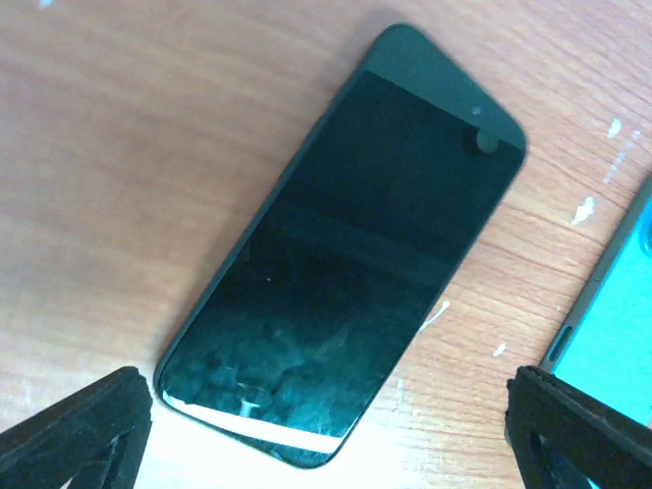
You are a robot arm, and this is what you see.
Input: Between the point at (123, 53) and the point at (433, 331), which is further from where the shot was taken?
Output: point at (433, 331)
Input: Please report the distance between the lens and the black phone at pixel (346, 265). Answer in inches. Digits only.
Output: 5.4
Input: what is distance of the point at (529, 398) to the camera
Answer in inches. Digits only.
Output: 3.3
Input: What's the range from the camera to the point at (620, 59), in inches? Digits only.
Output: 6.6
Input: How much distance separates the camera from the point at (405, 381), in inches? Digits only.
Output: 6.2
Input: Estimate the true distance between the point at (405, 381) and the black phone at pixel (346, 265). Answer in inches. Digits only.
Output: 2.2
